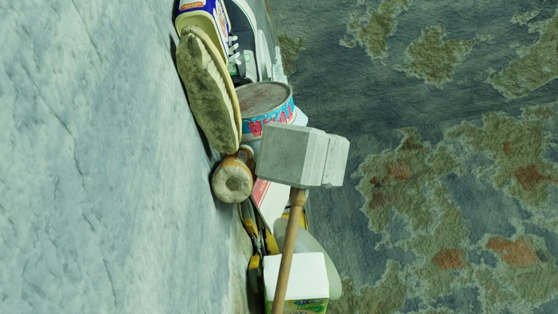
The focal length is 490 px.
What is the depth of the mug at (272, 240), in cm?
109.1
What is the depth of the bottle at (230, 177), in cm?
75.4
